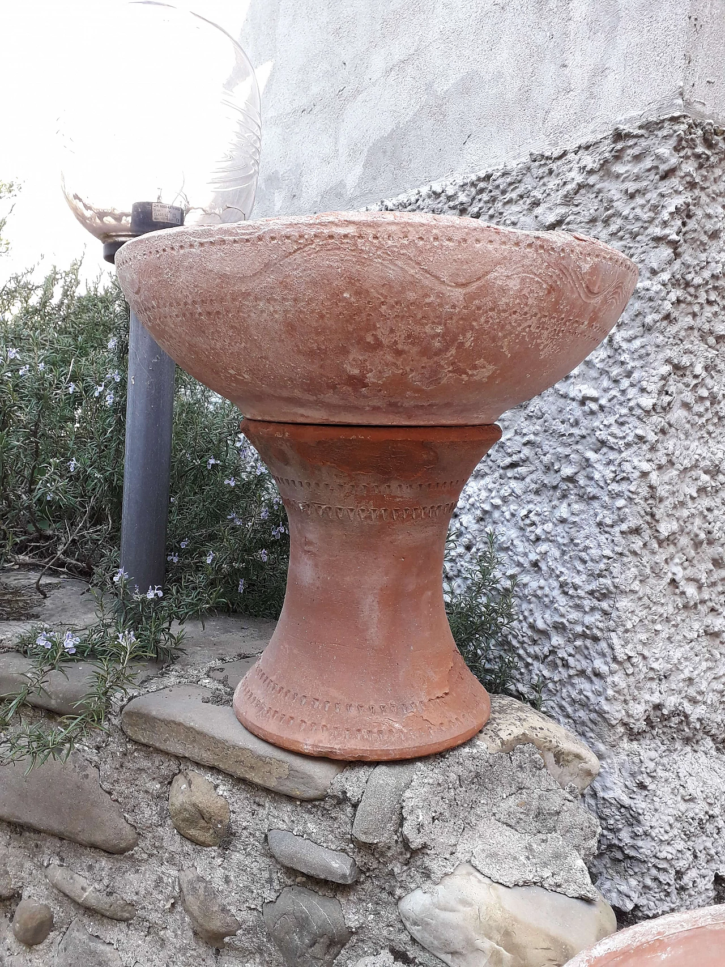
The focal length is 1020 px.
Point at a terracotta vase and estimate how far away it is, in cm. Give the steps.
Location: (371, 433)
Endpoints: (355, 758), (379, 213)
Size in pixels = √((379 - 355)² + (758 - 213)²) = 546 px
Physical size ≈ 53.3 cm
Distance = focal length × physical size / size in pixels = 1020 × 53.3 / 546 = 99.6 cm
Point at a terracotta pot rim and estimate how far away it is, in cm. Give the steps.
Location: (371, 222)
Endpoints: (128, 242), (634, 265)
Size in pixels = √((634 - 128)² + (265 - 242)²) = 507 px
Physical size ≈ 44.8 cm
Distance = focal length × physical size / size in pixels = 1020 × 44.8 / 507 = 90.1 cm
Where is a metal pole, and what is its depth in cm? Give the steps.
Location: (147, 427)
Endpoints: (144, 590), (150, 201)
Size in pixels = √((150 - 144)² + (590 - 201)²) = 389 px
Physical size ≈ 53.2 cm
Distance = focal length × physical size / size in pixels = 1020 × 53.2 / 389 = 139.5 cm
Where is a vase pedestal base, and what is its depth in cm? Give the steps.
Location: (365, 593)
Endpoints: (359, 759), (373, 429)
Size in pixels = √((373 - 359)² + (759 - 429)²) = 330 px
Physical size ≈ 35.7 cm
Distance = focal length × physical size / size in pixels = 1020 × 35.7 / 330 = 110.3 cm
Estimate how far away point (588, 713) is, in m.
1.284
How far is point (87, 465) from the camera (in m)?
1.515
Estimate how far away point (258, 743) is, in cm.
108.6
